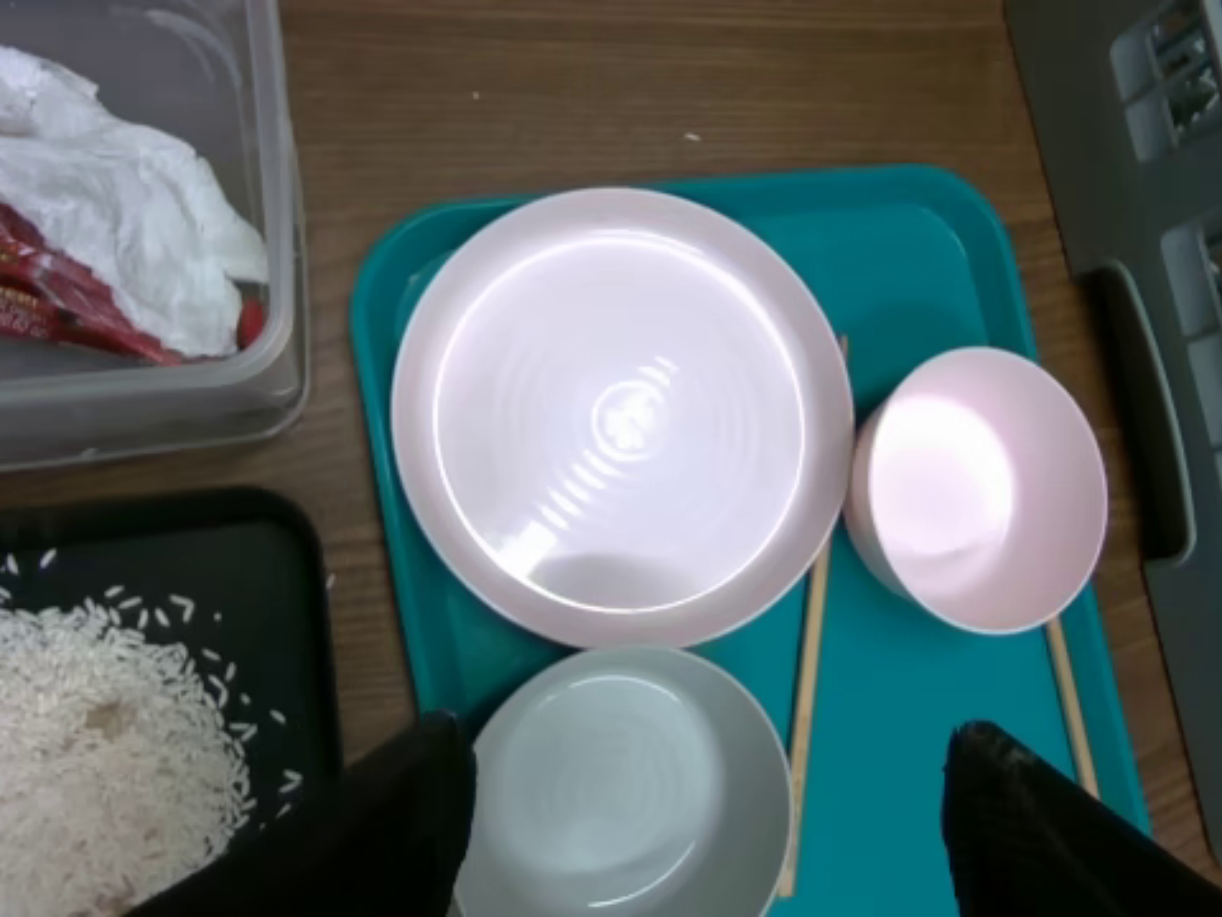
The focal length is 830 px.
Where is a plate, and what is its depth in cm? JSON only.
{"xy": [622, 396], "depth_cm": 34.6}
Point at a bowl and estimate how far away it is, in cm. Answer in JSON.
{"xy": [978, 472], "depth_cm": 38.8}
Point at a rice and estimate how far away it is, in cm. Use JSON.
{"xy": [67, 811], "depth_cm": 26.6}
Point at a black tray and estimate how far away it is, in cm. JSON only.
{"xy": [215, 546], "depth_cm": 29.4}
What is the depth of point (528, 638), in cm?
32.4
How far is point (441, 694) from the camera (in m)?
0.30
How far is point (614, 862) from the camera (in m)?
0.32
